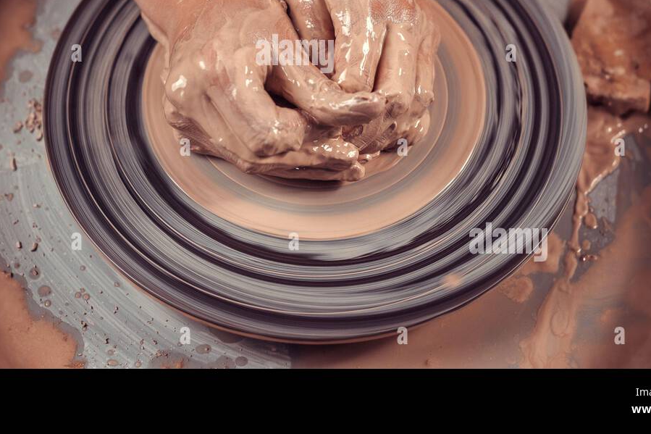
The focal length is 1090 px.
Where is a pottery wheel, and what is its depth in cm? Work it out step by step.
Position in the image: (323, 225)
Edges: (59, 188), (583, 135)
Apparent size = √((583 − 59)² + (188 − 135)²) = 527 px
True size ≈ 31.0 cm
Distance = focal length × true size ÷ apparent size = 1090 × 31.0 ÷ 527 = 64.1 cm
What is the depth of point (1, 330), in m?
0.627
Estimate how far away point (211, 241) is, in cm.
62.8
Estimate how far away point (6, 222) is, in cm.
65.5
